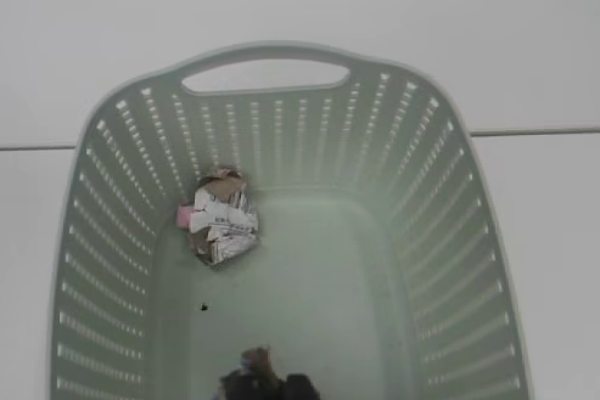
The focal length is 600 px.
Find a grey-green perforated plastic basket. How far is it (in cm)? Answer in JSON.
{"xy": [375, 291], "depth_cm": 29.9}
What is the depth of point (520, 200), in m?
0.316
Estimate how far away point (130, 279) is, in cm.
27.6
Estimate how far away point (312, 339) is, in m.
0.291
